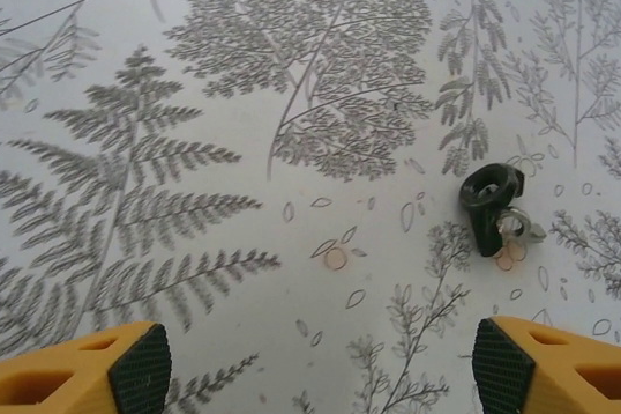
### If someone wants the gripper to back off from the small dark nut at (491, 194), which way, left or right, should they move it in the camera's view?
left

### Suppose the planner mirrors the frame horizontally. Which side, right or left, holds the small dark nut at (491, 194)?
left

